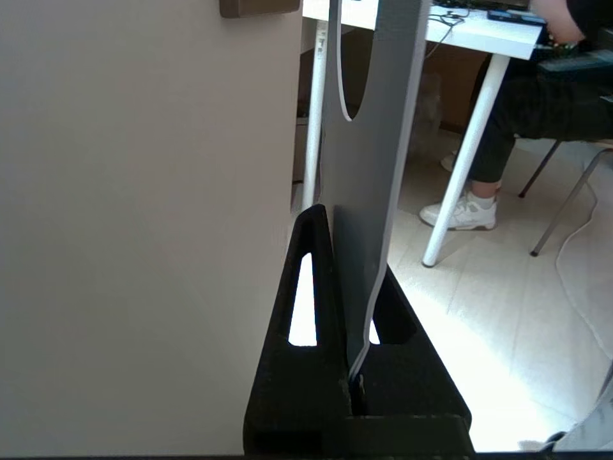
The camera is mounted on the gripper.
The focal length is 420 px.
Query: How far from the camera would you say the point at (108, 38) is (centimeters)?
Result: 28
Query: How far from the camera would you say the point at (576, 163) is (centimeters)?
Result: 209
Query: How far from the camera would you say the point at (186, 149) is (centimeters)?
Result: 37
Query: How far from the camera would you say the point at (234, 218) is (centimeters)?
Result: 47
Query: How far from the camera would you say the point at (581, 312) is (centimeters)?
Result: 134
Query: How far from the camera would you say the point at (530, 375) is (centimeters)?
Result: 114
